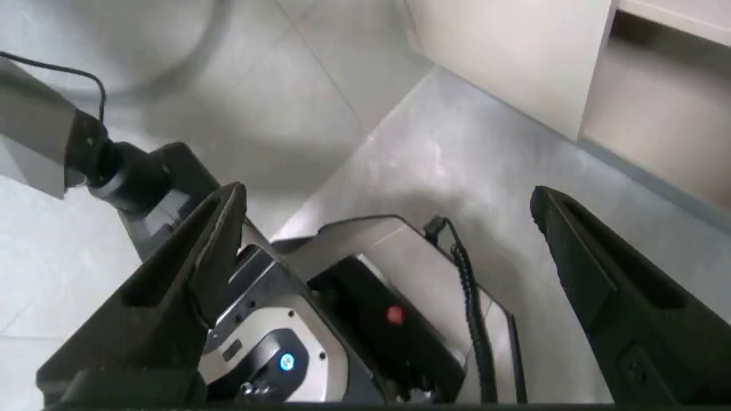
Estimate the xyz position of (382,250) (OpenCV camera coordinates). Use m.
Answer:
(0.038, 0.094, 0.741)

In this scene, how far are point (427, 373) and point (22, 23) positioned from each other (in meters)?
0.789

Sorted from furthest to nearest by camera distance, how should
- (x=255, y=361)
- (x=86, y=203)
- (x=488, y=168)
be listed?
1. (x=488, y=168)
2. (x=86, y=203)
3. (x=255, y=361)

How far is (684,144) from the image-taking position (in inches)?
22.79

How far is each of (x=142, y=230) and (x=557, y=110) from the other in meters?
0.681

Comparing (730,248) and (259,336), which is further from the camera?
(730,248)

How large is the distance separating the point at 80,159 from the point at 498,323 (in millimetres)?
707

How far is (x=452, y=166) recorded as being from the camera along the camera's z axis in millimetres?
904

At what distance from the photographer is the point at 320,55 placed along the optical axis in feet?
2.522

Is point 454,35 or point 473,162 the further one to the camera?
point 473,162

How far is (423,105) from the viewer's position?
3.252 ft

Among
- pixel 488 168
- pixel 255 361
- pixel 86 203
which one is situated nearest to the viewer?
pixel 255 361

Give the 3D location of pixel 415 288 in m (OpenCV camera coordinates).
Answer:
(0.100, 0.163, 0.718)

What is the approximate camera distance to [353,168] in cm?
101.4

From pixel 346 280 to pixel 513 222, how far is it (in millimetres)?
382

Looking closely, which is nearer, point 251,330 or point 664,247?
point 251,330

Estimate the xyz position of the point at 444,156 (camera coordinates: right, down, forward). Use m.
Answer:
(0.201, -0.113, 0.920)

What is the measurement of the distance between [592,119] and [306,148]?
59.9 centimetres

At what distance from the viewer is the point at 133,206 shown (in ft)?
1.681

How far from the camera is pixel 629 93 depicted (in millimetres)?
638

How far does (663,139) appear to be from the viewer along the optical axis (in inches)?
23.35

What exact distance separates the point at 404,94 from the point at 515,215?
0.434 meters

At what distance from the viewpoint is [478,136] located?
904 mm
